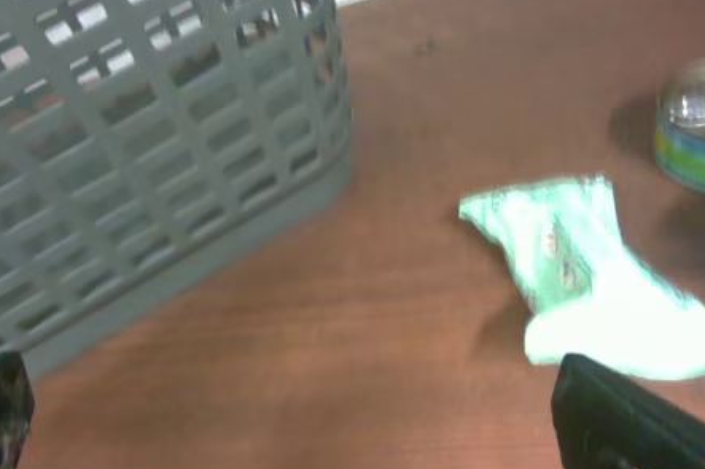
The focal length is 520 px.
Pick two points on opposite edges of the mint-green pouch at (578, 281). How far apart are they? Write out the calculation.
Real size ≈ 10.9 cm
Opposite edges: (499, 189), (663, 379)
Size in the image = √((663 − 499)² + (379 − 189)²) = 251 px
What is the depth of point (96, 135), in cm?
24.4
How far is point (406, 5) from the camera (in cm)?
53.7
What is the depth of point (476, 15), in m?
0.479
